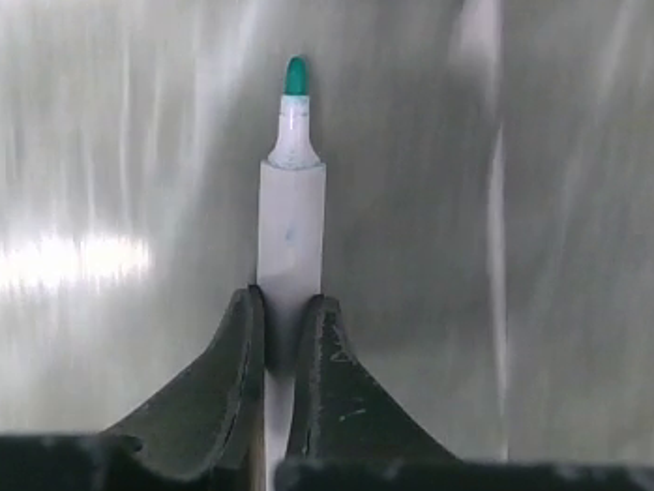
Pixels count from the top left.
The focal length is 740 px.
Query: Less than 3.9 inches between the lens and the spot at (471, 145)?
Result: no
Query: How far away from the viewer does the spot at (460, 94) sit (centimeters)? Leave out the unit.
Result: 14.5
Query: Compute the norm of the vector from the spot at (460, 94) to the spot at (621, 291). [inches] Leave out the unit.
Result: 2.4
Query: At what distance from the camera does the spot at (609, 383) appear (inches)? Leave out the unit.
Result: 6.9
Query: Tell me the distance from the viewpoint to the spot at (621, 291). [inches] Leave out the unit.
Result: 6.5
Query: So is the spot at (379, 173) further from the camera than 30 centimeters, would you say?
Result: no
